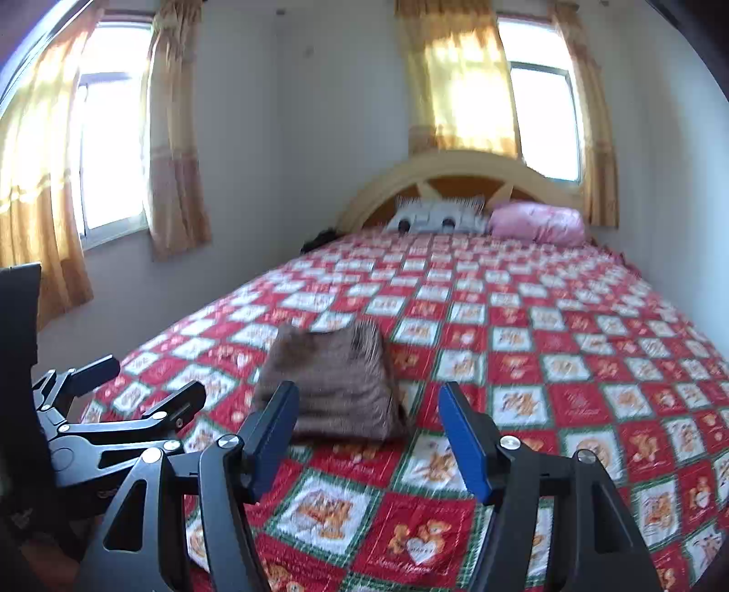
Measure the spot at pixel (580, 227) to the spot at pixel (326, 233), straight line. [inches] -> ~70.3 in
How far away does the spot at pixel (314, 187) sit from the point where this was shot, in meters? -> ~2.090 m
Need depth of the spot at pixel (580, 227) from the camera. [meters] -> ~1.206 m
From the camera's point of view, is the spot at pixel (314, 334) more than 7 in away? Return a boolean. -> true
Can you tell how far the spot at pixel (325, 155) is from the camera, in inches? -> ~77.6 in
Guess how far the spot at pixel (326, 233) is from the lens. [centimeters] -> ~211.7 cm
